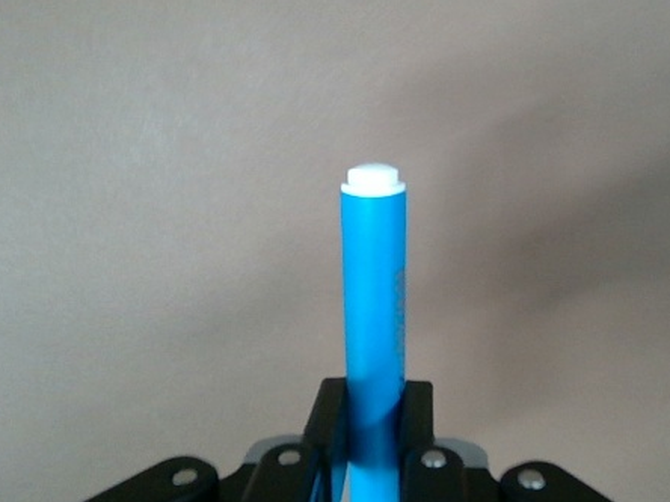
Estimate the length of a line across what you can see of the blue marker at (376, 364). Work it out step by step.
True size ≈ 1.4 cm
Endpoints: (346, 364), (403, 364)
Size in the image = 403 - 346 = 57 px
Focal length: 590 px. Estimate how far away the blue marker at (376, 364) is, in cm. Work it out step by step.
Distance = focal length × true size / size in the image = 590 × 1.4 / 57 = 14.5 cm
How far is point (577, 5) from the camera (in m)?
0.225
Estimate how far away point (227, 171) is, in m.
0.243
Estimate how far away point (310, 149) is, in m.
0.240
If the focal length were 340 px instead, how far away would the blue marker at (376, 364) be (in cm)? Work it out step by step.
Distance = focal length × true size / size in the image = 340 × 1.4 / 57 = 8.4 cm
